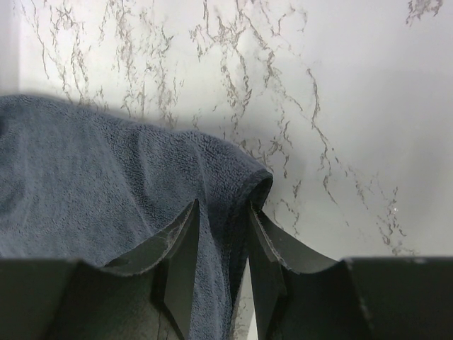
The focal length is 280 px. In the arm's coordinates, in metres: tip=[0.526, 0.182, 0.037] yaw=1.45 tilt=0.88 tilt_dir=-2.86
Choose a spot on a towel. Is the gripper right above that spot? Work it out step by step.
Towel: pixel (93, 182)
Going straight down, the gripper lands at: (221, 209)
Gap right in the image ≈ -0.113 m
Gap up in the image ≈ 0.008 m
Image right, in the arm's axes = (cos(yaw), sin(yaw)) = (cos(1.45), sin(1.45)) = (0.121, 0.993)
Image up, in the arm's axes = (-sin(yaw), cos(yaw)) = (-0.993, 0.121)
Move = gap right × image right + gap up × image up = -0.113 × (0.121, 0.993) + 0.008 × (-0.993, 0.121) = (-0.022, -0.111) m
Target = tip + move = (0.526, 0.182) + (-0.022, -0.111) = (0.504, 0.071) m
Distance to move = √((-0.022)² + (-0.111)²) = 0.113 m
Lined up (within 0.02 m)? 0.113 ≥ 0.02, so no
